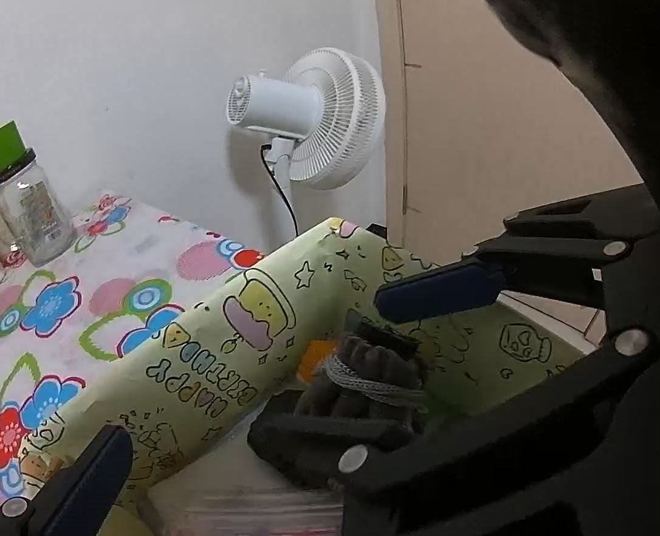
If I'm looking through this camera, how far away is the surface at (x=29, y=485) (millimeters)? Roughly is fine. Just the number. 87
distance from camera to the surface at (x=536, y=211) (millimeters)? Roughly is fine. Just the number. 130
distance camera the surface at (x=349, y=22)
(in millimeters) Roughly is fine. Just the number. 884
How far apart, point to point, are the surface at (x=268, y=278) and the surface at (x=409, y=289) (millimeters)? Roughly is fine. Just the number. 67
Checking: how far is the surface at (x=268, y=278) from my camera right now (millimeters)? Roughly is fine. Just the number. 174
